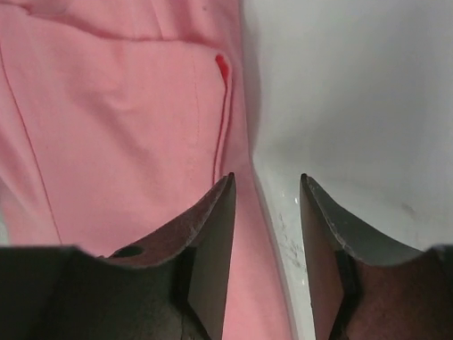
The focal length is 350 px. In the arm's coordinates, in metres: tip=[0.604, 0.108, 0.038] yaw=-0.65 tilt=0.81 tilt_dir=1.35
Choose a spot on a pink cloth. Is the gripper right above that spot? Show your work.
Pink cloth: pixel (115, 76)
Where the gripper would land: (282, 176)
Gap right in the picture ~ -0.094 m
Gap up in the picture ~ 0.048 m
Picture right, in the arm's axes = (cos(yaw), sin(yaw)) = (cos(-0.65), sin(-0.65)) = (0.796, -0.605)
Picture up, in the arm's axes = (-sin(yaw), cos(yaw)) = (0.605, 0.796)
Move = gap right * picture right + gap up * picture up = -0.094 * (0.796, -0.605) + 0.048 * (0.605, 0.796) = (-0.046, 0.095) m
Target = tip + move = (0.604, 0.108) + (-0.046, 0.095) = (0.558, 0.203) m
Distance to move = sqrt((-0.046)**2 + 0.095**2) = 0.106 m
Lined up (within 0.02 m)? 0.106 >= 0.02, so no
